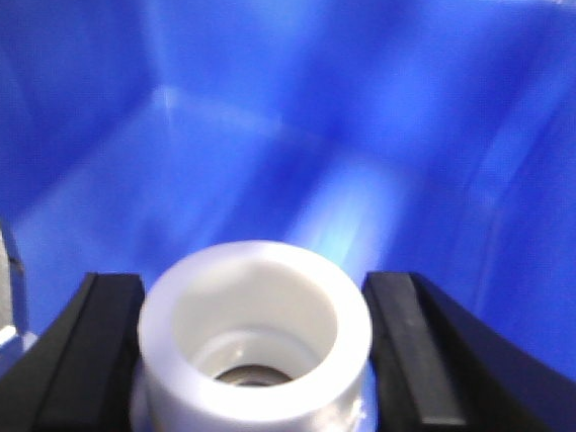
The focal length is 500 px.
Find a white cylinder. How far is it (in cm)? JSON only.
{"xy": [244, 313], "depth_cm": 11.1}
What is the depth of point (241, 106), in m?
0.433
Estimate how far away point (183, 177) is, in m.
0.395
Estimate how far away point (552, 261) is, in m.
0.247
